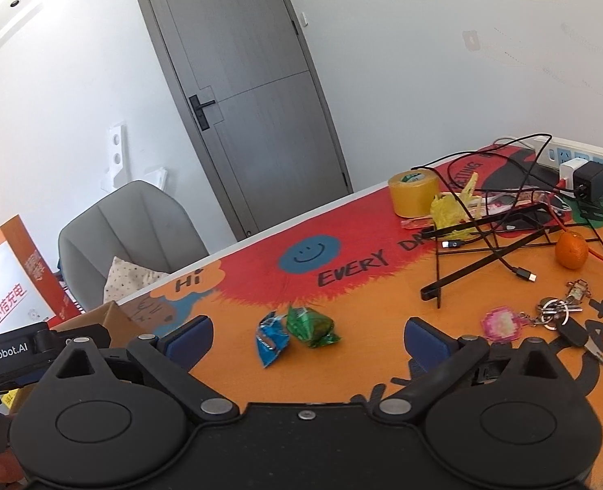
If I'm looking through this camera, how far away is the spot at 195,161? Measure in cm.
175.0 centimetres
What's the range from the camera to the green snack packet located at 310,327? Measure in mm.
267 millimetres
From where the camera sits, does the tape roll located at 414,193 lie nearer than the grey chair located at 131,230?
Yes
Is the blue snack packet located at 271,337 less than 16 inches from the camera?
Yes
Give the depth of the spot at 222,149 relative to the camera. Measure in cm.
176.5 centimetres
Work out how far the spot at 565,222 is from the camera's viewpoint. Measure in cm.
28.7 centimetres
